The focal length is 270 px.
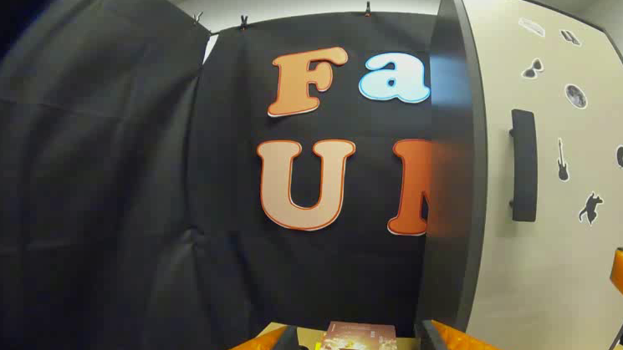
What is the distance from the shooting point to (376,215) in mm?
722

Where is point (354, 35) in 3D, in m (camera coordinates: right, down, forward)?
(0.131, -0.594, 0.862)

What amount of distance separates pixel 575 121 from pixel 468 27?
0.776ft

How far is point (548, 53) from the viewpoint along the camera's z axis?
0.857ft

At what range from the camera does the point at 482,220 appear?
27.6 centimetres

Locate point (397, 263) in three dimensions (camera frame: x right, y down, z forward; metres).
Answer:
(0.239, 0.282, 0.685)

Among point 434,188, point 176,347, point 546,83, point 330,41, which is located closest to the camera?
point 546,83

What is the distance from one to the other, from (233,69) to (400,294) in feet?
3.419

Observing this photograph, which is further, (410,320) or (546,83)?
(410,320)

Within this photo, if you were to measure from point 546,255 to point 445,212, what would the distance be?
206 mm

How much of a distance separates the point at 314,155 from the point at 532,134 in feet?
2.027

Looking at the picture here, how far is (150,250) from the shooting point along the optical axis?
0.689m

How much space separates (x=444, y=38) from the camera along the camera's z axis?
0.469 meters

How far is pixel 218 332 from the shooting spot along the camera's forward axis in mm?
793

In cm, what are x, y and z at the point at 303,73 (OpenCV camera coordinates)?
(-4.0, -40.0, 86.5)

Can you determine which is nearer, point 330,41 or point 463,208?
point 463,208

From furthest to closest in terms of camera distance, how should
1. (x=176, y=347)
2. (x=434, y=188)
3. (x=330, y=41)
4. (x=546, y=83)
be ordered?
(x=330, y=41) > (x=176, y=347) > (x=434, y=188) > (x=546, y=83)

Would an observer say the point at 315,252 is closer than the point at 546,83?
No

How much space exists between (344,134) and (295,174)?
20.2 cm

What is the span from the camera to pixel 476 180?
291mm

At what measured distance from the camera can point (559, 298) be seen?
220mm

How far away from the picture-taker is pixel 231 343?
0.782m

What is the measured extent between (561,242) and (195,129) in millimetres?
1033
